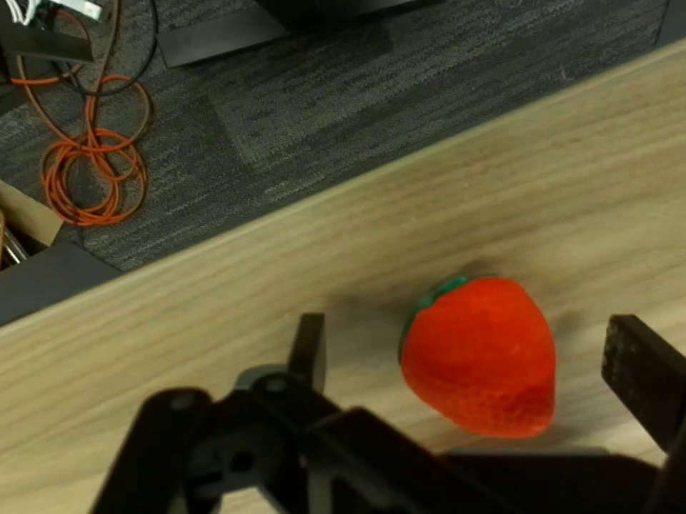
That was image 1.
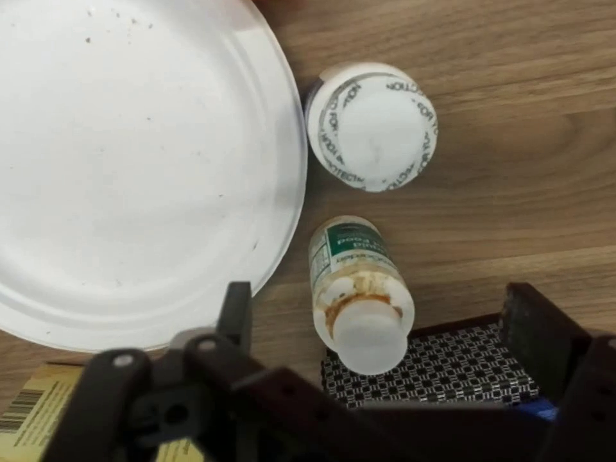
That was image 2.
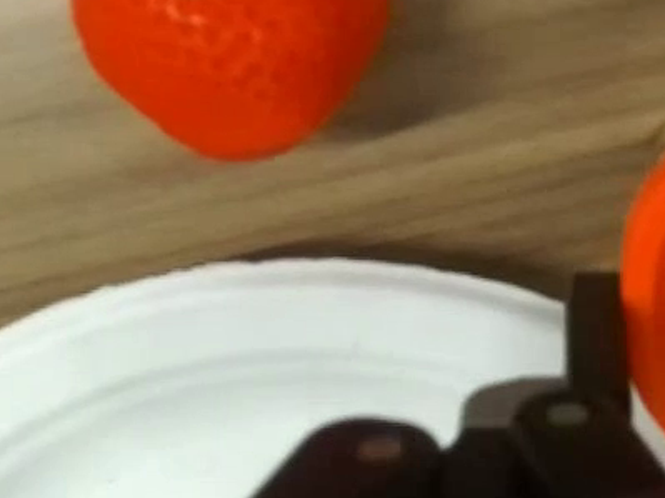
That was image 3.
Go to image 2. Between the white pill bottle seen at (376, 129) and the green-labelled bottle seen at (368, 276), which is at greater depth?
green-labelled bottle

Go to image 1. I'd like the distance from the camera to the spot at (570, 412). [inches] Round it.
7

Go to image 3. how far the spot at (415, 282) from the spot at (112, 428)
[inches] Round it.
2

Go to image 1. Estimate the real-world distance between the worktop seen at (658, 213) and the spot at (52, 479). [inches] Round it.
9

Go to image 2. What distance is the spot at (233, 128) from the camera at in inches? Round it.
9

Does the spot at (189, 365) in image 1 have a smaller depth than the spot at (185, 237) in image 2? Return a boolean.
True

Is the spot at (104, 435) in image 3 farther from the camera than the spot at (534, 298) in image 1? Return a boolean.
True

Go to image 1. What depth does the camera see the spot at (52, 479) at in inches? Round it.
8

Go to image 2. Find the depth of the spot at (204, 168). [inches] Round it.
10

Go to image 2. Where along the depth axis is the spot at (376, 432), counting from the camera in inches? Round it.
3

